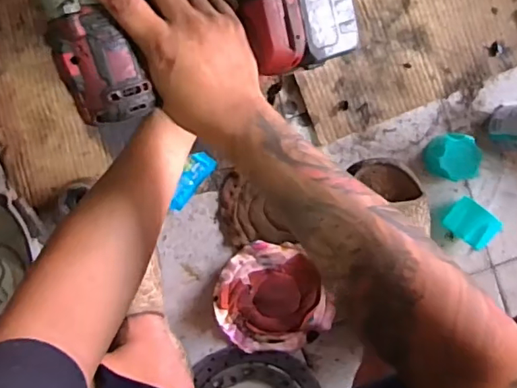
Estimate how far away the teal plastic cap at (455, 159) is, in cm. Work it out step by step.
Endpoints: (421, 155), (482, 155)
Real size ~ 8.2 cm
Size in the image = 482 - 421 = 61 px
Focal length ~ 520 px
Depth = focal length * real size / size in the image = 520 * 8.2 / 61 = 69.9 cm
